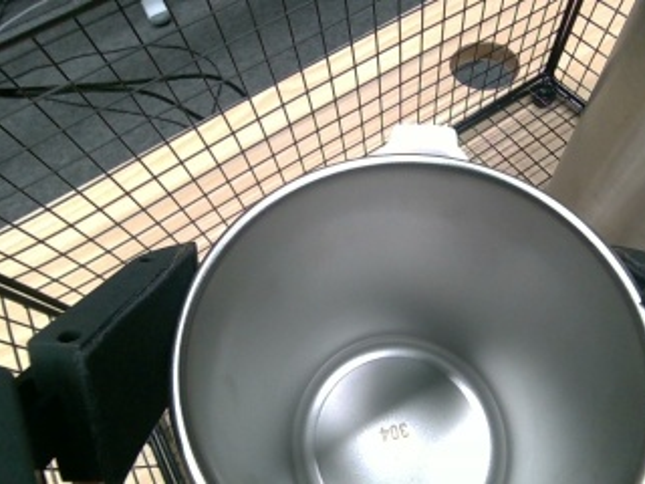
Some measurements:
Judging by depth only, is the point at 81,200 nearer to the viewer than the point at 621,150? No.
Estimate depth: the point at 101,29. Depth: 144.4 centimeters.
How distant is the point at 527,126 from the point at 575,178? Roughly 14.7 centimeters in a straight line.
Is the point at 575,178 or is the point at 527,126 the farther one from the camera? That's the point at 527,126.
Tell me how far it is between the point at 589,51 and the point at 101,29. My estimate is 154.6 centimeters.
Report the depth value at the point at 589,51. Somewhere near 29.8 centimeters.
What depth does the camera see the point at 208,134 at? It's about 32.0 centimeters away.
